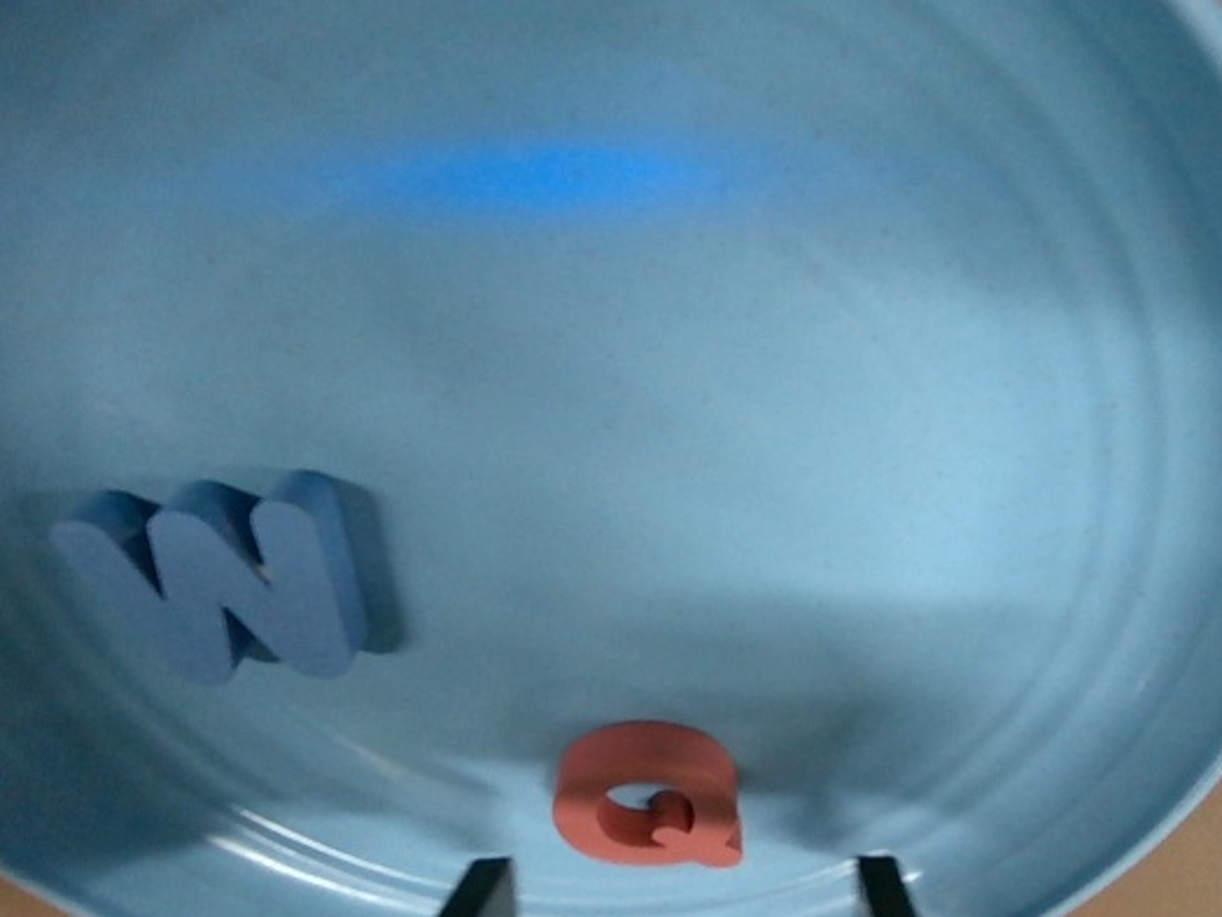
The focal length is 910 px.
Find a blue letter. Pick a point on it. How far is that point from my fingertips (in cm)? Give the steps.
Where the fingertips would meet: pixel (685, 892), depth ≈ 16.4 cm
Blue letter: pixel (208, 572), depth ≈ 12.4 cm
Forward = object depth − fingertip depth = 12.4 − 16.4 = -4.0 cm
Right of the fingertips ≈ -6.3 cm
Down from the fingertips ≈ -5.8 cm
Distance = √(forward² + right² + down²) = √((-4.0)² + (-6.3)² + (-5.8)²) = 9.5 cm
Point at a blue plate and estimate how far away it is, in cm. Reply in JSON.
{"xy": [836, 386], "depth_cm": 11.8}
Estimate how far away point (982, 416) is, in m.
0.121
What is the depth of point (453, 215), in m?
0.104
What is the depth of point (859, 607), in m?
0.140
